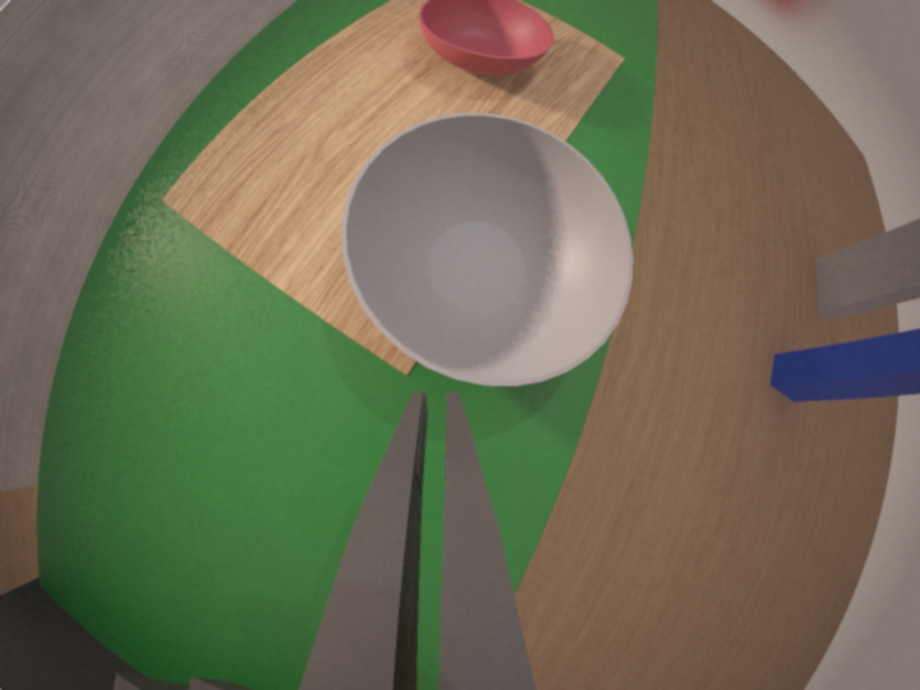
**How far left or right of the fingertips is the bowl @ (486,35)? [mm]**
That's 39 millimeters right.

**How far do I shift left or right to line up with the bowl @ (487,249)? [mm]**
For the bowl @ (487,249): 31 millimeters right.

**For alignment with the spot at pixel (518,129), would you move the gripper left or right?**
My answer: right.

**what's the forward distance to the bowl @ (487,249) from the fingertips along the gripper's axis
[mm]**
It's 181 millimeters.

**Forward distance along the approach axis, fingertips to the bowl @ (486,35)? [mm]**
400 millimeters forward.

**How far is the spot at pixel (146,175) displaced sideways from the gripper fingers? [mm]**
Should be 316 millimeters left.

